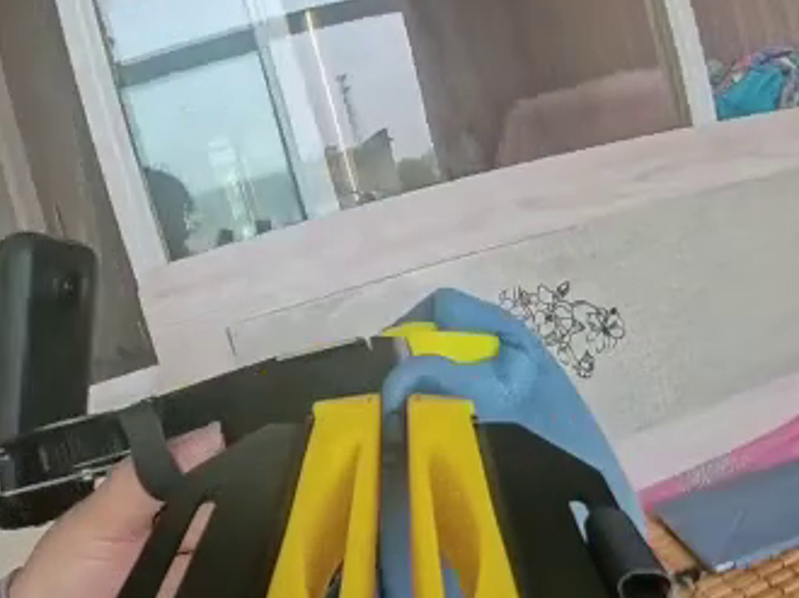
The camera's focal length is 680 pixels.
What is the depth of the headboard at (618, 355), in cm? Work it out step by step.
True span ≈ 52.2 cm
Opposite edges: (572, 152), (648, 483)
Span in the image = √((648 - 572)² + (483 - 152)²) = 340 px
Depth = focal length · true span / span in the image = 680 · 52.2 / 340 = 104.4 cm
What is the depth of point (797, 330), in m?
1.032
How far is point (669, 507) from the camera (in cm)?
96.0
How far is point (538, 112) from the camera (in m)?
1.049
